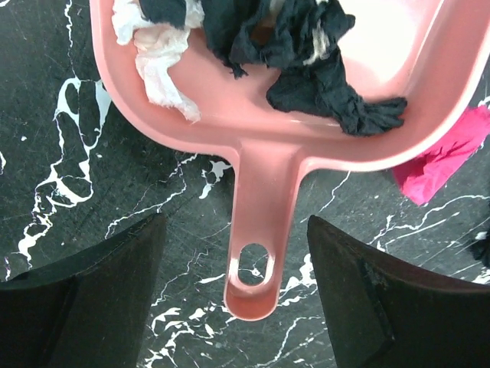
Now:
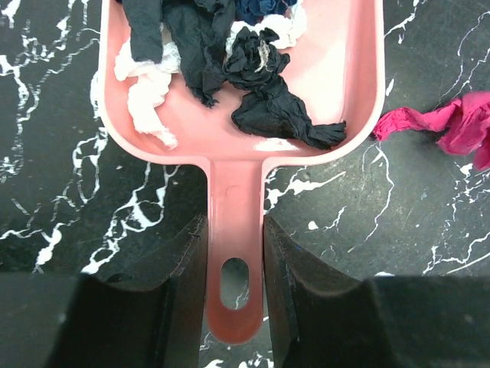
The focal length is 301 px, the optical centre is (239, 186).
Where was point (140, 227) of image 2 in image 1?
[70, 202]
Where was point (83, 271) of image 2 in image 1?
[20, 244]
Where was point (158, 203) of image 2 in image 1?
[85, 178]
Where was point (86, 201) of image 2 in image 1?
out of view
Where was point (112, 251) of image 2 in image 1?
[46, 226]
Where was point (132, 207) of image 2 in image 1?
[55, 182]
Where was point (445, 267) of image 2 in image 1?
[397, 233]
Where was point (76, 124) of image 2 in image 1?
out of view
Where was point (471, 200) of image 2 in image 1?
hidden
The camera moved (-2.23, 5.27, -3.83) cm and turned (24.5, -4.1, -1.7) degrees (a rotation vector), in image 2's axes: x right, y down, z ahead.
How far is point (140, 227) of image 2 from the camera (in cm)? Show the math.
Match in image 1: (70, 202)
Lens distortion: small
With the camera's turn undone = (70, 202) rotated by (-24.5, 4.1, 1.7) degrees = (77, 334)
Shift in y = 334 - 227 = 107 px
Pixels from centre = 334 - 186 = 148 px
Depth = (focal length * move down - pixels from centre * move ahead) / shift = (301 * 5.27 - 148 * (-3.83)) / 107 = (1586.27 - (-566.84)) / 107 = 2153.11 / 107 = 20.1 cm
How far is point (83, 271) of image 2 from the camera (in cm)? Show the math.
Match in image 1: (20, 244)
Lens distortion: small
With the camera's turn undone = (20, 244) rotated by (-24.5, 4.1, 1.7) degrees = (10, 384)
Shift in y = 384 - 271 = 113 px
Pixels from centre = 384 - 186 = 198 px
Depth = (focal length * move down - pixels from centre * move ahead) / shift = (301 * 5.27 - 198 * (-3.83)) / 113 = (1586.27 - (-758.34)) / 113 = 2344.61 / 113 = 20.7 cm
